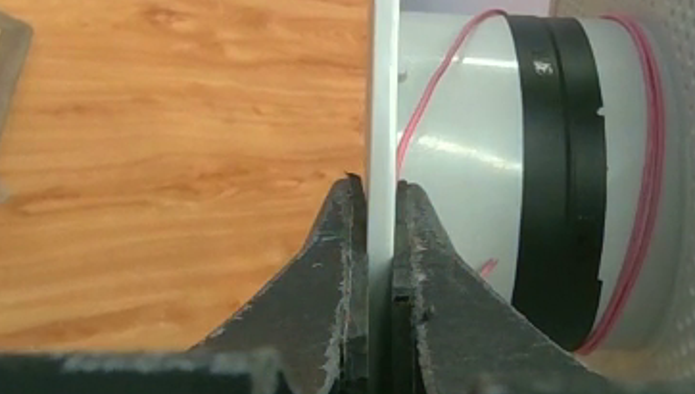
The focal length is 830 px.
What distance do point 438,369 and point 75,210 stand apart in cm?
55.7

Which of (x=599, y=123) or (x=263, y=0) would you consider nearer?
(x=599, y=123)

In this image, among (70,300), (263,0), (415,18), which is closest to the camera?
(415,18)

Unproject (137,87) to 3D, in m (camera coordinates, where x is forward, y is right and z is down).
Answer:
(0.694, -0.174, -0.092)

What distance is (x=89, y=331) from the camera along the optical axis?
0.549m

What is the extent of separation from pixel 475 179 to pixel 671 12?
0.174 feet

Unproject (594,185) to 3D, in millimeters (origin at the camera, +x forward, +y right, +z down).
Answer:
(162, 49, -2)

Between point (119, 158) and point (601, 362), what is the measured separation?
0.514 meters

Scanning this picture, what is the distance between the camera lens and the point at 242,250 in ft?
2.183

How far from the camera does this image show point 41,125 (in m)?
0.616

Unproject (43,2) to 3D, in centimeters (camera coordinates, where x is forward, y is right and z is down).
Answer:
(68.3, -25.1, -16.1)

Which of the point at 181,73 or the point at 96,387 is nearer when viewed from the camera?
the point at 96,387

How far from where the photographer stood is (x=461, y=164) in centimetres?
16.3

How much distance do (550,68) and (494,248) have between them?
0.039m

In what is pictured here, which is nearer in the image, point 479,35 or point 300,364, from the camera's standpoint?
point 300,364

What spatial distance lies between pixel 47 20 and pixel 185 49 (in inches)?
4.96

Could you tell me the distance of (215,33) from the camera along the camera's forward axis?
79.9 centimetres

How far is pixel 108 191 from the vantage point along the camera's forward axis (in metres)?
0.619

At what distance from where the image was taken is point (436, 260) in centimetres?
10.6

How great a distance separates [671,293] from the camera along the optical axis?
0.164 meters

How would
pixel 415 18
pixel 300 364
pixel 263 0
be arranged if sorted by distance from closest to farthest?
pixel 300 364
pixel 415 18
pixel 263 0

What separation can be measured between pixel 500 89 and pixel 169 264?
1.574 feet

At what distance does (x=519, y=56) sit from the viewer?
17.2 centimetres
